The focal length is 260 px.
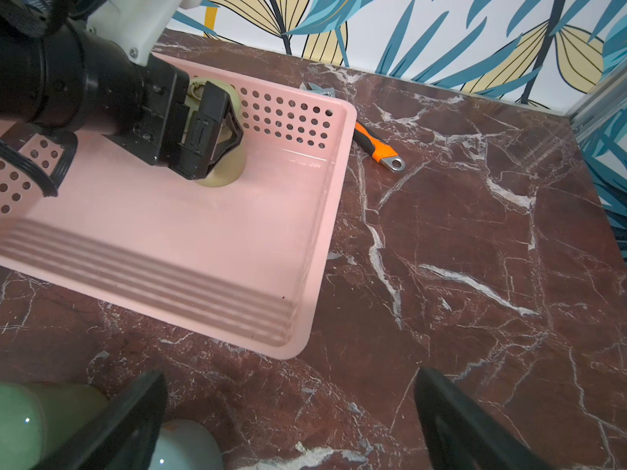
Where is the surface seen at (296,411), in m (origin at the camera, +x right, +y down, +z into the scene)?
(-0.016, 0.145, 0.234)

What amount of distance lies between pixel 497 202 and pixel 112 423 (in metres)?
0.438

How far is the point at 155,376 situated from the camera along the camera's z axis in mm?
85

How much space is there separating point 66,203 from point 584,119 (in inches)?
31.33

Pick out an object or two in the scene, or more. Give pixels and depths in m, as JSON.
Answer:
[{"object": "basket", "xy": [204, 260], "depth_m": 0.277}, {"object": "tabletop", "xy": [470, 244], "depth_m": 0.341}]

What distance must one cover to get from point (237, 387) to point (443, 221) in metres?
0.296

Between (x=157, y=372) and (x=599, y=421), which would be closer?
(x=157, y=372)

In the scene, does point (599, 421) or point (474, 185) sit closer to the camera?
point (599, 421)

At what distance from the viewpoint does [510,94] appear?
0.510m

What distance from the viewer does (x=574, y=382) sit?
286 mm

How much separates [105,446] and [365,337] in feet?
0.781

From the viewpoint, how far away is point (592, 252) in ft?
1.189

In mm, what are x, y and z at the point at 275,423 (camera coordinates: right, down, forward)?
(-34, 151, 227)

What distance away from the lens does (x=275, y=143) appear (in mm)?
354

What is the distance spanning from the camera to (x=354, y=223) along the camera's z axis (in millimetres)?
328

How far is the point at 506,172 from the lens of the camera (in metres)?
0.405

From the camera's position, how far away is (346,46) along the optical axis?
1.567 feet

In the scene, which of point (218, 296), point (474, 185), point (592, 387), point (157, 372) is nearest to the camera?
point (157, 372)
